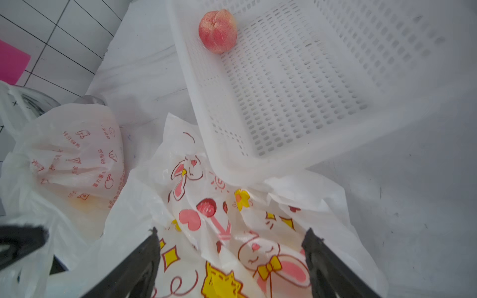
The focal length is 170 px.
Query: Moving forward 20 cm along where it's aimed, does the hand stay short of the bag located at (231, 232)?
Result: No.
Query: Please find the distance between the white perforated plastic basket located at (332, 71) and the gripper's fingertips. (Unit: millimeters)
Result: roughly 296 mm
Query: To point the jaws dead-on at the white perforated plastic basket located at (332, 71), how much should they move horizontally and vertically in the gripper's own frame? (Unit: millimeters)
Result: 162 mm right, 71 mm up.
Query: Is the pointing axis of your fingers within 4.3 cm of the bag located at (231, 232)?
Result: No.
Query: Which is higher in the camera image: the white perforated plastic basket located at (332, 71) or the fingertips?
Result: The white perforated plastic basket located at (332, 71).
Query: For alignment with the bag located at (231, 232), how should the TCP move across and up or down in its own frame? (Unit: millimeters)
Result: 2 mm left, 81 mm down.
